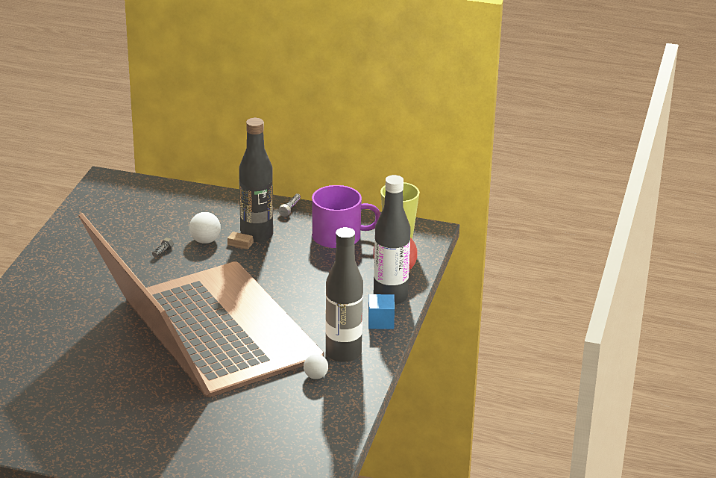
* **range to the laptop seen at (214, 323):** 282 centimetres
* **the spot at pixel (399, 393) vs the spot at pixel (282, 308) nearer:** The spot at pixel (282, 308)
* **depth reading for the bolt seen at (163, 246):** 301 centimetres
